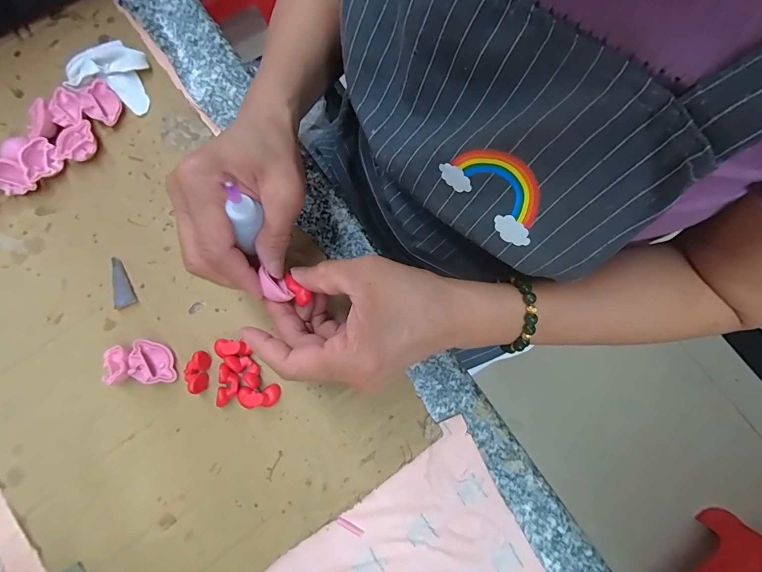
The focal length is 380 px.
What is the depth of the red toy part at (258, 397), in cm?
28.0
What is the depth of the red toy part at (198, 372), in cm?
28.3
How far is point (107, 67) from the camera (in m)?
0.312
